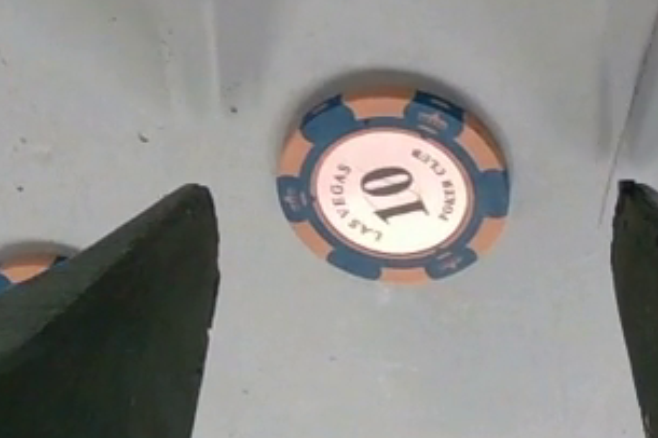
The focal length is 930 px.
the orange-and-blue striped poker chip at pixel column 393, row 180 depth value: 16.0 centimeters
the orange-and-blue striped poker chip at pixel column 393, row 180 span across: 4.0 centimeters
